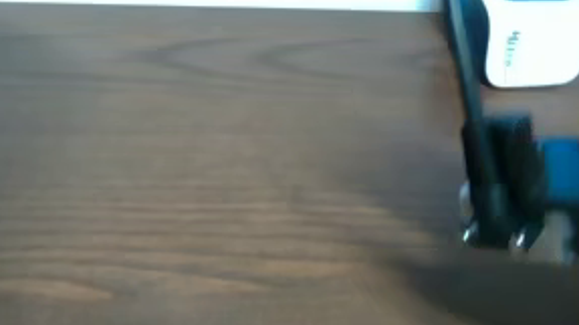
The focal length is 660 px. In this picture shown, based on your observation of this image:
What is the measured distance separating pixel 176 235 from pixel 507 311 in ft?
0.582

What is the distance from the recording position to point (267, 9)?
23.91 inches

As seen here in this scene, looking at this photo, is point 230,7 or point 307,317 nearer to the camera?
point 307,317

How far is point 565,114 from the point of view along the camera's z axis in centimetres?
48.2

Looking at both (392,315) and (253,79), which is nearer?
(392,315)

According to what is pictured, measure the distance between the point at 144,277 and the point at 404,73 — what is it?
0.923 feet

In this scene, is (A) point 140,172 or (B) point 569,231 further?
(A) point 140,172

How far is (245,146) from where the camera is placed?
427 mm

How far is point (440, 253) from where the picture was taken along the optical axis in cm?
35.1

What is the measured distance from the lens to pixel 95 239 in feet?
1.152

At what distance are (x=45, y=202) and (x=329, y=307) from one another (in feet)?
0.557

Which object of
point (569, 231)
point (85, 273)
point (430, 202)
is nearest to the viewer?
point (569, 231)

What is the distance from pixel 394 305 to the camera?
31.7 cm

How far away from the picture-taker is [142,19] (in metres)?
0.575

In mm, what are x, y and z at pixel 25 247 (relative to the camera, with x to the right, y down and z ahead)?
(-133, 44, 343)

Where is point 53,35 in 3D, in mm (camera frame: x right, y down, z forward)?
(-181, -97, 541)

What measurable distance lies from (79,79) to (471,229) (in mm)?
352

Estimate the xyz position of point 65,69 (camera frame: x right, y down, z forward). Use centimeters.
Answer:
(-16.0, -6.6, 49.9)

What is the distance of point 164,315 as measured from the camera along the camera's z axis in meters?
0.309

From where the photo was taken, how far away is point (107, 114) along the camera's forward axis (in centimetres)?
45.1

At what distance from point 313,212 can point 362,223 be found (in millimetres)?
28

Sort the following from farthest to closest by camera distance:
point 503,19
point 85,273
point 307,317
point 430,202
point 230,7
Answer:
point 230,7, point 503,19, point 430,202, point 85,273, point 307,317
